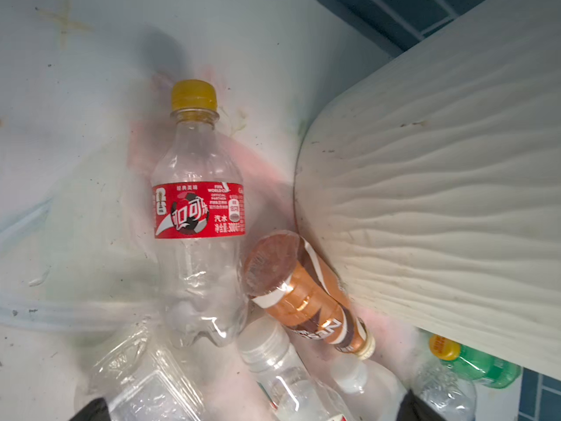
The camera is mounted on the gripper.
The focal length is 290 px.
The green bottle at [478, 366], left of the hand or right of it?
right
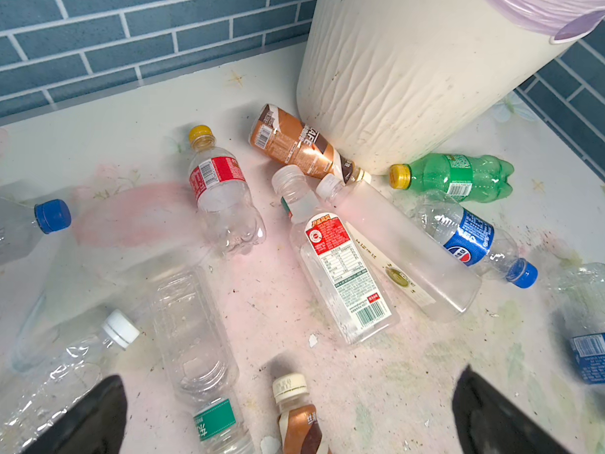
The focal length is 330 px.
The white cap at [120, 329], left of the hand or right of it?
left
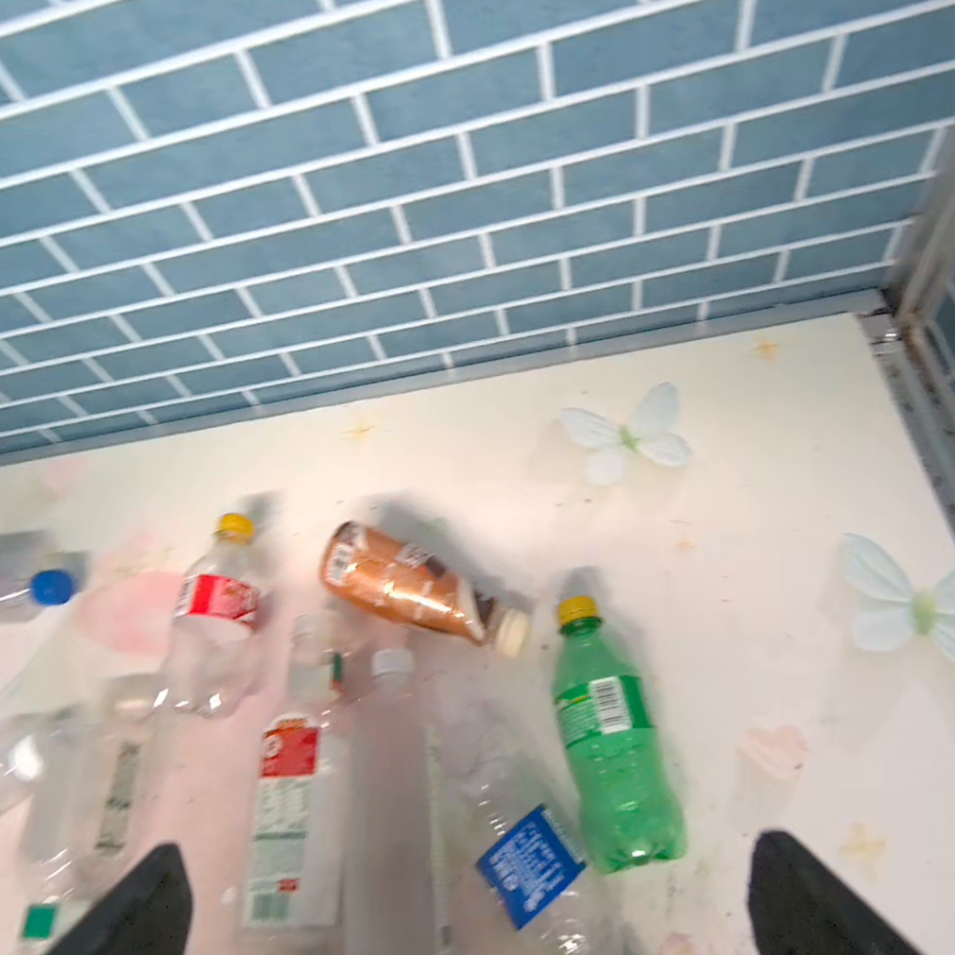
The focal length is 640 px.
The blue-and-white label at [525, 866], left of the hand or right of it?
right
